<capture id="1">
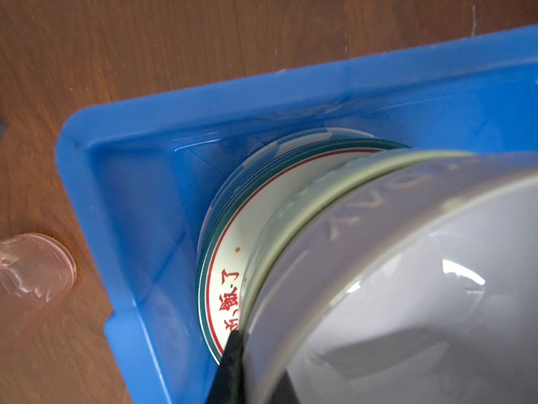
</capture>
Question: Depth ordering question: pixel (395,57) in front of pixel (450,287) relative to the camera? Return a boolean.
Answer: true

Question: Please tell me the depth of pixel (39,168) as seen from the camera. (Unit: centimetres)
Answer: roughly 16.3 centimetres

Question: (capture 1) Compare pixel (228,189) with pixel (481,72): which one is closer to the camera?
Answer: pixel (481,72)

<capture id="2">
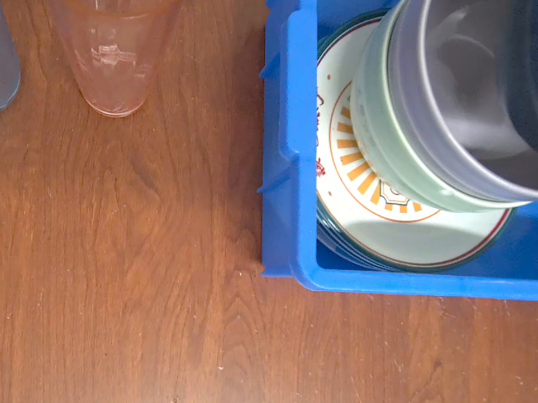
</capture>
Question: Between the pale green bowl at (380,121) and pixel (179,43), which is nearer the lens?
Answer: the pale green bowl at (380,121)

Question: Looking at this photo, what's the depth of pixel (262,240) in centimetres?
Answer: roughly 32.9 centimetres

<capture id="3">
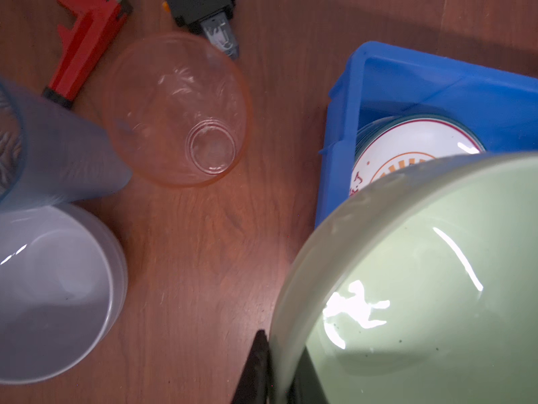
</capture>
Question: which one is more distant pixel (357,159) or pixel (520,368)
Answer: pixel (357,159)

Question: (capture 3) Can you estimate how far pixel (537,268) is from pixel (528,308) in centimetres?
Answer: roughly 2.0 centimetres

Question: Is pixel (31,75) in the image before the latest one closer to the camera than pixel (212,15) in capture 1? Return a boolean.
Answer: false

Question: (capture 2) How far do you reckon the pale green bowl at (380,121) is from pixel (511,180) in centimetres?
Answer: roughly 8.4 centimetres

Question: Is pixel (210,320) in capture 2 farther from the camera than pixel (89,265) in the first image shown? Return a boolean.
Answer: true

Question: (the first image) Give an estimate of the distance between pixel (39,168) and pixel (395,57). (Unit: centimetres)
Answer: roughly 23.6 centimetres

